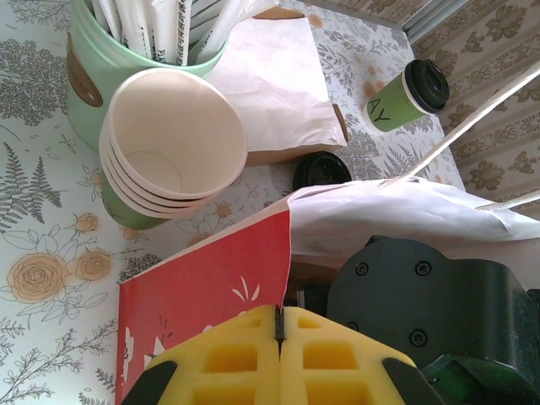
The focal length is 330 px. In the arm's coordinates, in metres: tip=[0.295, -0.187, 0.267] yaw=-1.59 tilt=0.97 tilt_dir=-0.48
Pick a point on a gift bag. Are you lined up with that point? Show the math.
Gift bag: at (211, 278)
Where the gripper would land if lowered straight down: (174, 328)
Error right in the picture ~ 0.000 m
Error up in the picture ~ 0.020 m
Picture right, in the arm's axes = (cos(yaw), sin(yaw)) = (cos(-1.59), sin(-1.59)) = (-0.019, -1.000)
Picture up, in the arm's axes = (-sin(yaw), cos(yaw)) = (1.000, -0.019)
Move = error right * picture right + error up * picture up = 0.000 * (-0.019, -1.000) + 0.020 * (1.000, -0.019) = (0.020, 0.000) m
Goal = tip + move = (0.295, -0.187) + (0.020, 0.000) = (0.315, -0.187) m
Length of the move = sqrt(0.020**2 + 0.000**2) = 0.02000 m
Lined up (within 0.02 m)? 0.02000 >= 0.02, so no
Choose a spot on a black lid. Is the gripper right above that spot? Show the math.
Black lid: at (322, 171)
Where the gripper would land if lowered straight down: (174, 328)
Error right in the picture ~ 0.217 m
Error up in the picture ~ 0.202 m
Picture right, in the arm's axes = (cos(yaw), sin(yaw)) = (cos(-1.59), sin(-1.59)) = (-0.019, -1.000)
Picture up, in the arm's axes = (-sin(yaw), cos(yaw)) = (1.000, -0.019)
Move = error right * picture right + error up * picture up = 0.217 * (-0.019, -1.000) + 0.202 * (1.000, -0.019) = (0.198, -0.221) m
Goal = tip + move = (0.295, -0.187) + (0.198, -0.221) = (0.493, -0.408) m
Length of the move = sqrt(0.198**2 + (-0.221)**2) = 0.297 m
Lined up (within 0.02 m)? 0.297 >= 0.02, so no
